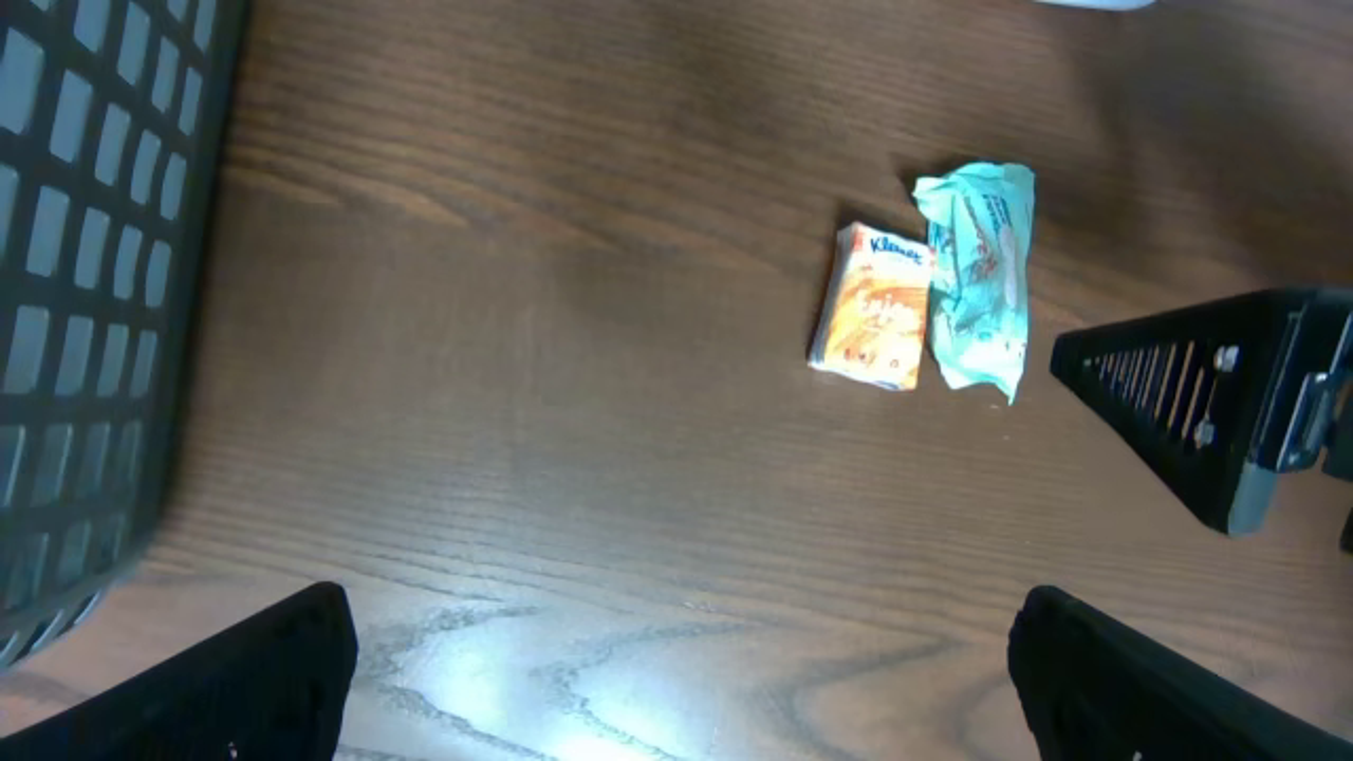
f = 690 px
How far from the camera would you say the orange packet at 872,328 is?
I'd say 33 cm.
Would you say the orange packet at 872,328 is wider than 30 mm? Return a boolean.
True
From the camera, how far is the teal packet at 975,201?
Its depth is about 34 cm.
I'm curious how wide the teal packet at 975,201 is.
About 4 cm.
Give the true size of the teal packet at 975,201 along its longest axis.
Best guess, 11 cm.
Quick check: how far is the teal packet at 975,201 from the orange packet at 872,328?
Close to 8 cm.
